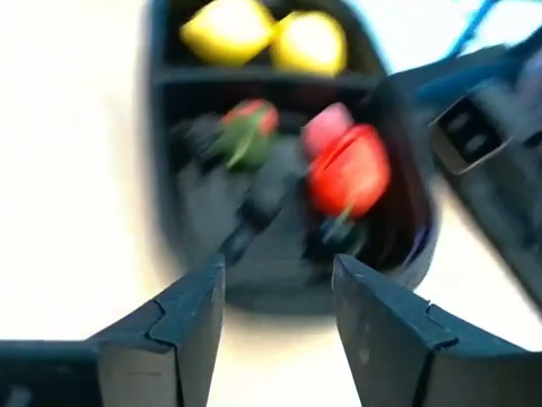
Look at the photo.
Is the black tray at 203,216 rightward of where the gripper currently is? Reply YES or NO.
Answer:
NO.
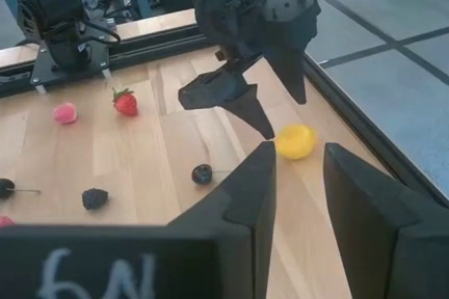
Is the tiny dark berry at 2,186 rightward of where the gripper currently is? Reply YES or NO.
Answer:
NO.
